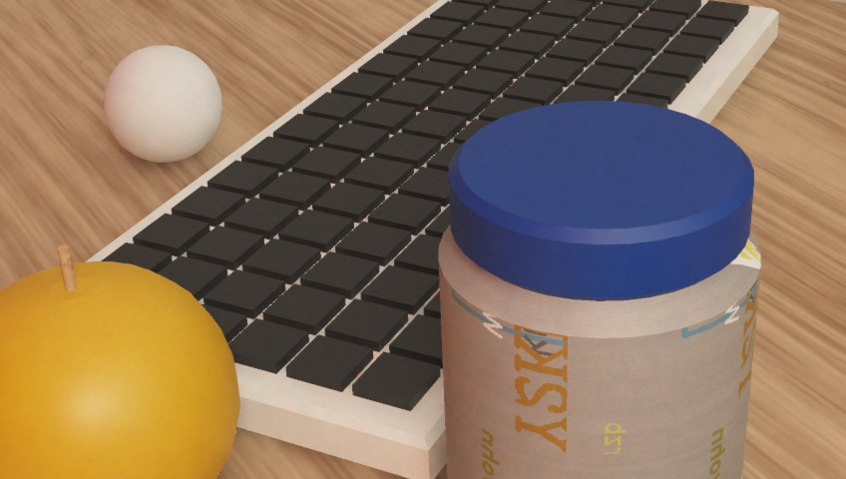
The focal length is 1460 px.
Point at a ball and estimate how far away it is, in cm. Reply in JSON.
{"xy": [163, 104], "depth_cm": 47.8}
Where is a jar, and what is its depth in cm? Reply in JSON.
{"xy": [598, 296], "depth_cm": 26.2}
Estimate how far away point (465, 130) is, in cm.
47.7
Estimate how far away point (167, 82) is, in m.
0.479
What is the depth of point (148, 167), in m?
0.501
